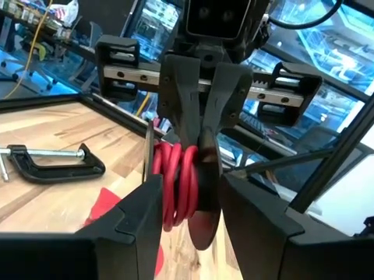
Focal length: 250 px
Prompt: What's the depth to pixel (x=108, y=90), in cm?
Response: The camera is 22.7 cm from pixel (x=108, y=90).

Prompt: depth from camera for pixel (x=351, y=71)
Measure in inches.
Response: Its depth is about 132.1 in.

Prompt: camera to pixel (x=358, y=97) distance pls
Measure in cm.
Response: Approximately 339.1 cm.

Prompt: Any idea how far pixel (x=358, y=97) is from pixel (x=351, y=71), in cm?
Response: Best guess: 34.8 cm.

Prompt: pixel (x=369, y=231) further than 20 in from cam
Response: Yes

